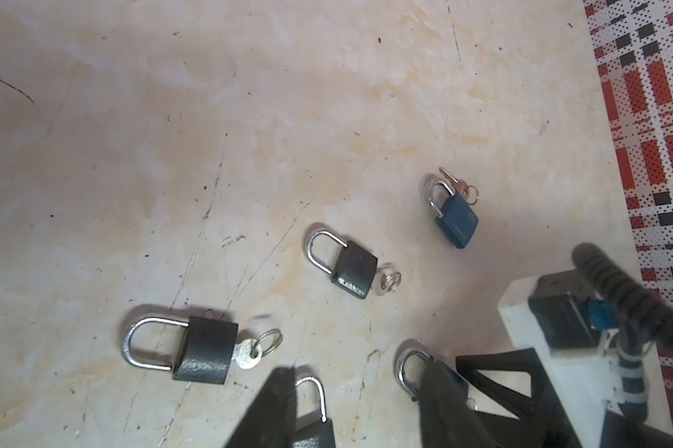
Counting objects from the left edge of the photo, would the blue padlock at (x=456, y=216) be counted before the dark padlock at (x=355, y=265)?
Answer: no
If the blue padlock at (x=456, y=216) slid steadily rightward across the picture while the dark padlock at (x=355, y=265) stayed put, would their side-to-side gap shrink at first?
Answer: no
